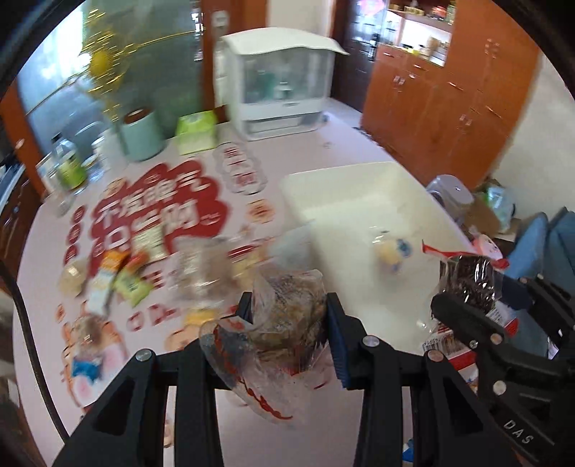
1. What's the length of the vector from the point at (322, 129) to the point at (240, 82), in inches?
11.3 inches or so.
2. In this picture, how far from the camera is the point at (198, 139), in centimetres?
Roughly 46.4 centimetres from the viewpoint.
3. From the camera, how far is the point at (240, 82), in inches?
The depth is 14.8 inches.
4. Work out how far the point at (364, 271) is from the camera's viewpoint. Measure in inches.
About 12.9 inches.
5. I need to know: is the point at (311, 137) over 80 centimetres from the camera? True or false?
false
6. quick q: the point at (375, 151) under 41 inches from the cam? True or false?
true
